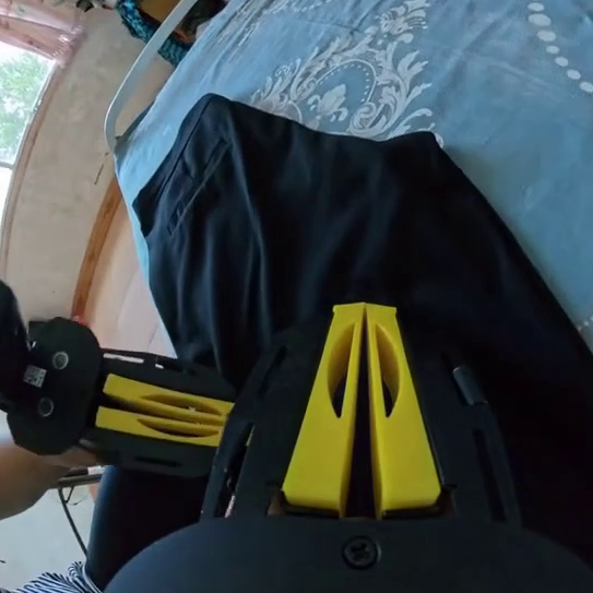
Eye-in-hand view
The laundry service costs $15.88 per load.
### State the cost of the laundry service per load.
The laundry service costs $15.88 per load.

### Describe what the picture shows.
Two black grippers with yellow fingers are held over a pair of dark pants laid on a blue patterned bedspread.

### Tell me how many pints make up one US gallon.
One US gallon is made up of 8 US pints.

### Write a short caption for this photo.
Grippers over dark pants on a bed

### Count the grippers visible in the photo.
Two grippers

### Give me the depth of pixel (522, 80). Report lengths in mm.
I'd say 162 millimetres.

